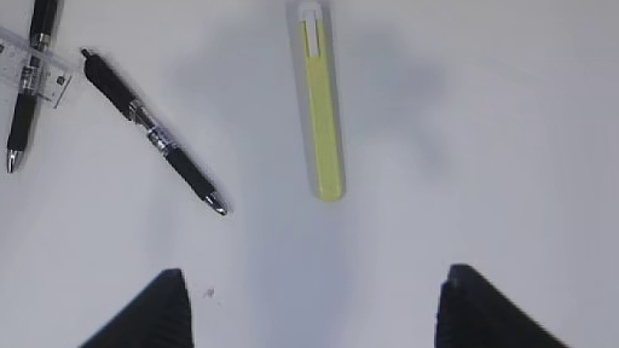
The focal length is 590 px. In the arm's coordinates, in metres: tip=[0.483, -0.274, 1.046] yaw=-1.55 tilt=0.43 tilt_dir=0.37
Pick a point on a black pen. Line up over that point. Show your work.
Black pen: pixel (99, 73)
Spot straight below the gripper: (364, 189)
Error right in the image: about -0.175 m
Error up in the image: about 0.077 m
Image right, in the arm's axes = (cos(yaw), sin(yaw)) = (cos(-1.55), sin(-1.55)) = (0.021, -1.000)
Image up, in the arm's axes = (-sin(yaw), cos(yaw)) = (1.000, 0.021)
Move = error right * image right + error up * image up = -0.175 * (0.021, -1.000) + 0.077 * (1.000, 0.021) = (0.073, 0.177) m
New position = tip + move = (0.483, -0.274) + (0.073, 0.177) = (0.556, -0.097) m
Length of the move = sqrt(0.073^2 + 0.177^2) = 0.191 m
Already lined up (within 0.02 m)? 0.191 >= 0.02, so no
